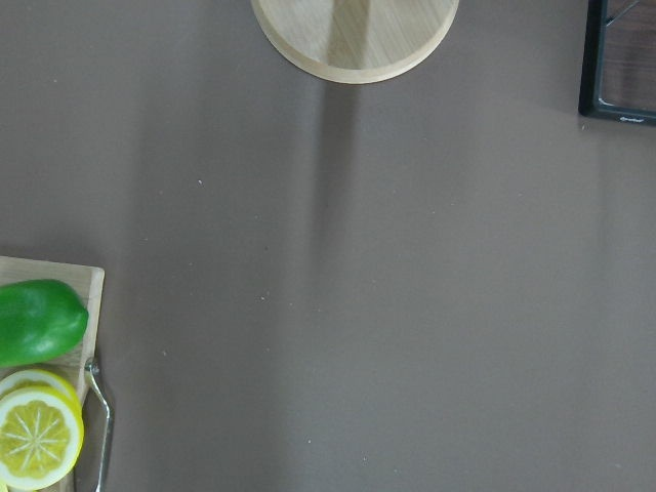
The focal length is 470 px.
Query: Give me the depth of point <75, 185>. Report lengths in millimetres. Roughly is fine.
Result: Depth: 326 mm.
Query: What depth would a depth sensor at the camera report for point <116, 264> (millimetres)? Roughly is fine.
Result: Close to 324 mm.
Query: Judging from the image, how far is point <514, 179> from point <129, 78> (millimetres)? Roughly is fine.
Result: It's about 279 mm.
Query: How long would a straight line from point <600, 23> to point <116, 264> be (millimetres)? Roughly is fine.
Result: Approximately 381 mm.
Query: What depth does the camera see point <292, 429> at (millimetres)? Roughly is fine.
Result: It's roughly 320 mm from the lens.
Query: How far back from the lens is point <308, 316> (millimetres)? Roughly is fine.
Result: I'd estimate 325 mm.
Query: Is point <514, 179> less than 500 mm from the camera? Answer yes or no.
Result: Yes.
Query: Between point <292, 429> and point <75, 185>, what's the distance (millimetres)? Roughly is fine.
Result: ~224 mm
